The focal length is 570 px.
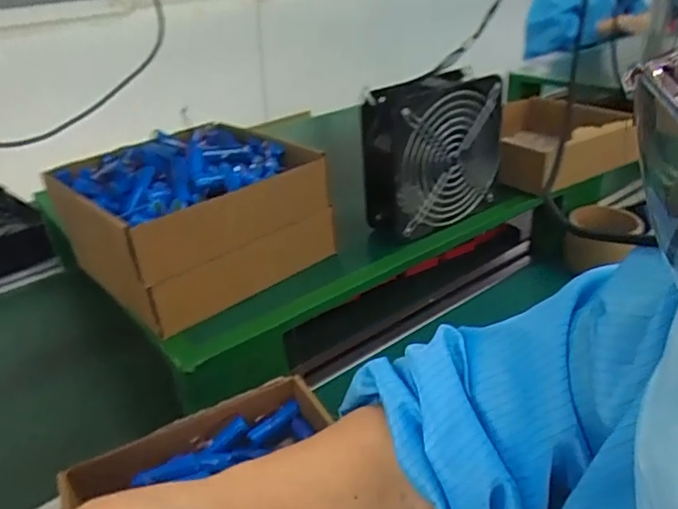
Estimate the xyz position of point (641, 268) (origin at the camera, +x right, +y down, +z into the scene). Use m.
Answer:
(0.141, 0.006, 0.265)

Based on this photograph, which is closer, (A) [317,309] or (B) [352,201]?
(A) [317,309]

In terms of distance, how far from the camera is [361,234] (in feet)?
2.092

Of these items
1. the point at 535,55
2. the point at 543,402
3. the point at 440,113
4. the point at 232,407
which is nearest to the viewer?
the point at 543,402

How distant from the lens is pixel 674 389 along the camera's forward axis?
0.102 meters

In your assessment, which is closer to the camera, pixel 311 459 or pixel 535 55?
pixel 311 459

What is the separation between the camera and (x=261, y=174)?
21.59 inches

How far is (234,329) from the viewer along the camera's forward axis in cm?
48.1

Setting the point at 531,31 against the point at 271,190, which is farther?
the point at 531,31

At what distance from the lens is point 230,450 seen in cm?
47.9

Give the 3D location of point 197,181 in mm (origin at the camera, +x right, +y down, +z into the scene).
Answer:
(-131, -67, 523)

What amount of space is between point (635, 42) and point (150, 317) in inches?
62.56

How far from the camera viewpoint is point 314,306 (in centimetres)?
51.1

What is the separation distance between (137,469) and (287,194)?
260mm

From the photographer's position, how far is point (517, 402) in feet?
0.994

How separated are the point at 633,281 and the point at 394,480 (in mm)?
161

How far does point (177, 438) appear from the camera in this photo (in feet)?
1.536

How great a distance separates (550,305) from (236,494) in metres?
0.198

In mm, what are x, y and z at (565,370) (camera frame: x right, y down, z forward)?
(115, 59, 288)

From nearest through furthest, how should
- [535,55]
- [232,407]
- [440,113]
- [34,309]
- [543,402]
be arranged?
1. [543,402]
2. [232,407]
3. [440,113]
4. [34,309]
5. [535,55]

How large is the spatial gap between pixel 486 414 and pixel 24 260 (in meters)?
0.733

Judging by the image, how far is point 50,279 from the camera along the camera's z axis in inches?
31.96

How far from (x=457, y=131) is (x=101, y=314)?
514 millimetres
